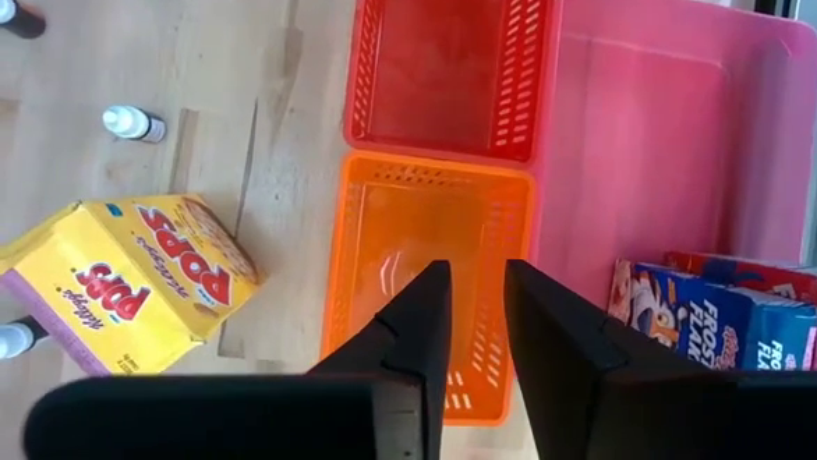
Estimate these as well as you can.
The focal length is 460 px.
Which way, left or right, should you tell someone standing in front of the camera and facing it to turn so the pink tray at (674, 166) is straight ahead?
left

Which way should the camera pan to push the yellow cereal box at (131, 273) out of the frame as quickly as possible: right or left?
right

